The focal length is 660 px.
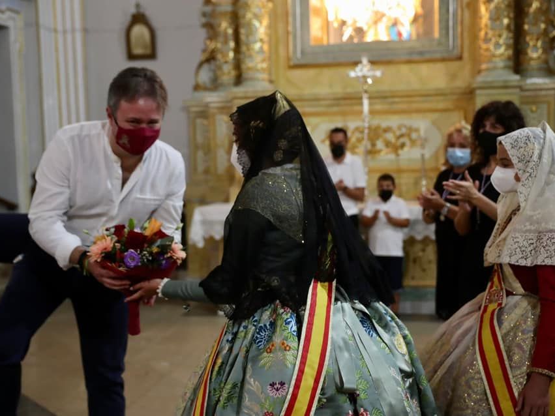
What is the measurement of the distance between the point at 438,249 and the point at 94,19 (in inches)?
210

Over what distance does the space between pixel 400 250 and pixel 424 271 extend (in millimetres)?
534

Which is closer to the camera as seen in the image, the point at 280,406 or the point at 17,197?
the point at 280,406

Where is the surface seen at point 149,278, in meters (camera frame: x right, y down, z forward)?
(-0.46, 0.26, 2.39)

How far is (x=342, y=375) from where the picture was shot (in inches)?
72.1

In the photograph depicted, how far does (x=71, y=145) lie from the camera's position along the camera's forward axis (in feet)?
8.69

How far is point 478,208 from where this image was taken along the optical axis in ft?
9.30

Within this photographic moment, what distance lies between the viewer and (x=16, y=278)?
2612mm

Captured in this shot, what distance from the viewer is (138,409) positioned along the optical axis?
3.52 m

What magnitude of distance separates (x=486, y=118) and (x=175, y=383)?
2.37 m

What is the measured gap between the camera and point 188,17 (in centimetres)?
764

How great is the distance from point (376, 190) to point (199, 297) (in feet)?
16.4

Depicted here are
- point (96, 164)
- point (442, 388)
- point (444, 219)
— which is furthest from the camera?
point (444, 219)

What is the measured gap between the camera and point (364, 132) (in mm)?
6442

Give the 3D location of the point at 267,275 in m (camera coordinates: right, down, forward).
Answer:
(-0.03, 0.19, 1.89)

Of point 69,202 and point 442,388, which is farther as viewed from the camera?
point 69,202

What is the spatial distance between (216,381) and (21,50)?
6.60 meters

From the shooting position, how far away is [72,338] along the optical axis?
5.11m

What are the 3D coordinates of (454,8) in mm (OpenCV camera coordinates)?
(1811, -2034, 6719)

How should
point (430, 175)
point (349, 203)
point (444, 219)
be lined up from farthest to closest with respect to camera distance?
point (430, 175) > point (349, 203) > point (444, 219)

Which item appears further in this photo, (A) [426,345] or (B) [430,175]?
(B) [430,175]

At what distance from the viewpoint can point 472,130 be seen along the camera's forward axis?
9.64 ft

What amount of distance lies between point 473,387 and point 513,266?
41cm
